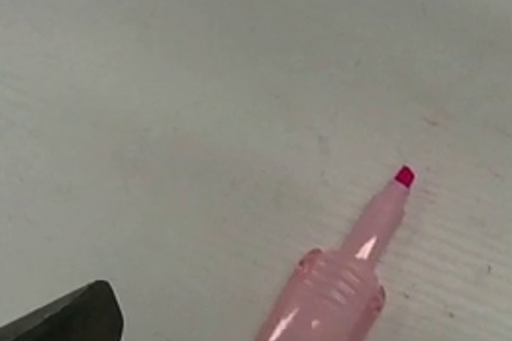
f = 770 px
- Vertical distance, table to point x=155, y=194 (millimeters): 0
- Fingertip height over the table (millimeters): 75
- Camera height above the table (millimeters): 225
